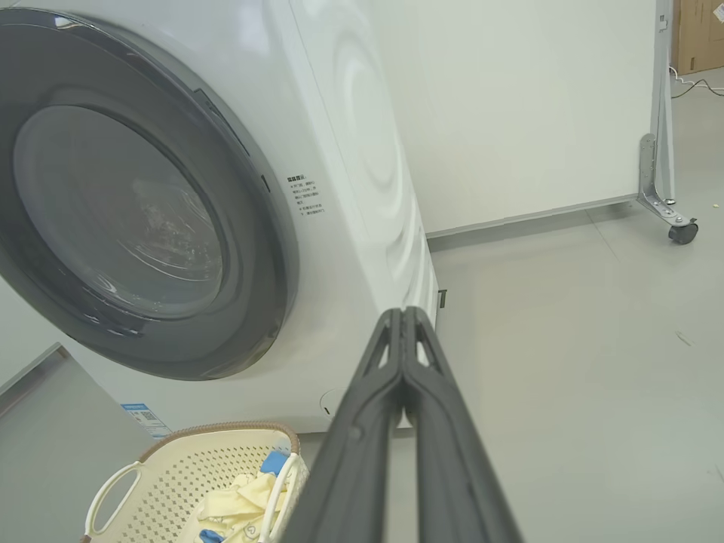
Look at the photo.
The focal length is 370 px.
Q1. Next, the distance between the surface at (x=544, y=321) and the surface at (x=719, y=52).
A1. 2840 mm

Q2. What depth would a depth sensor at the camera report for the surface at (x=19, y=232)?
A2. 558 mm

Q3. how much further is the surface at (x=479, y=57) than the surface at (x=307, y=134) from the cam
A3. 474 mm

